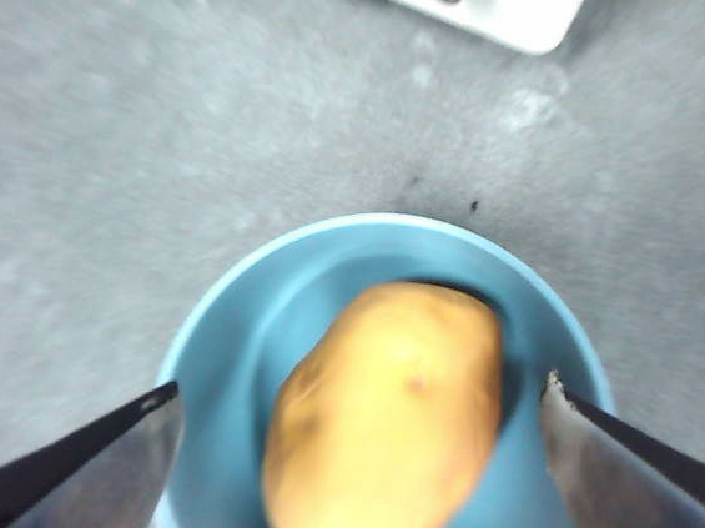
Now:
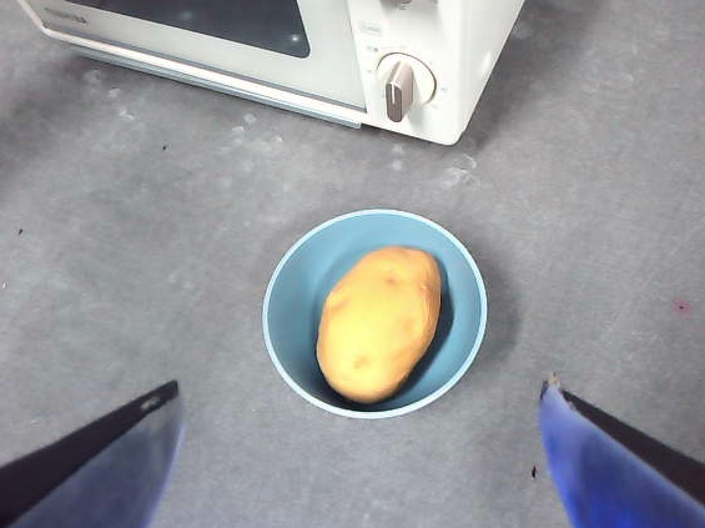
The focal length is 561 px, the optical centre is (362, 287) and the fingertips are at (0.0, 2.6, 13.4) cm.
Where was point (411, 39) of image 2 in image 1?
out of view
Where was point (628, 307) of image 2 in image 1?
out of view
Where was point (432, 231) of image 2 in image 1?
[488, 258]
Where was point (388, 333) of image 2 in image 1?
[410, 502]
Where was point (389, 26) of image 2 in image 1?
out of view
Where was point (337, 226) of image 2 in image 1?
[306, 237]
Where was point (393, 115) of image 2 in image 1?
out of view
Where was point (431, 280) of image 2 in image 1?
[491, 372]
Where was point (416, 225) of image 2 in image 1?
[459, 246]
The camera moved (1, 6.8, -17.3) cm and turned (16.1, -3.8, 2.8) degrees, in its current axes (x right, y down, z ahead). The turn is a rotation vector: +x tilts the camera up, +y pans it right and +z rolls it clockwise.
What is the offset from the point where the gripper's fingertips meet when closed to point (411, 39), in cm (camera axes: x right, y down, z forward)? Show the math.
In image 1: out of view, so can't triangulate
Estimated depth ≈ 30.0 cm
Right of the camera = (x - centre x) × depth / focal length = (411 - 362) × 30.0 / 561 = 2.6 cm
Down from the camera = (y - centre y) × depth / focal length = (39 - 287) × 30.0 / 561 = -13.3 cm
Offset = (right, down, depth) - fingertips = (2.6, -13.3, 30.0) - (0.0, 2.6, 13.4) = (2.6, -15.9, 16.6) cm
Between the fingers? no
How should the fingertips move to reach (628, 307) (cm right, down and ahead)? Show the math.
In image 1: out of view, so can't triangulate
Estimated depth ≈ 33.9 cm
Right of the camera = (x - centre x) × depth / focal length = (628 - 362) × 33.9 / 561 = 16.1 cm
Down from the camera = (y - centre y) × depth / focal length = (307 - 287) × 33.9 / 561 = 1.2 cm
Offset = (right, down, depth) - fingertips = (16.1, 1.2, 33.9) - (0.0, 2.6, 13.4) = (16.1, -1.4, 20.5) cm
Between the fingers? no
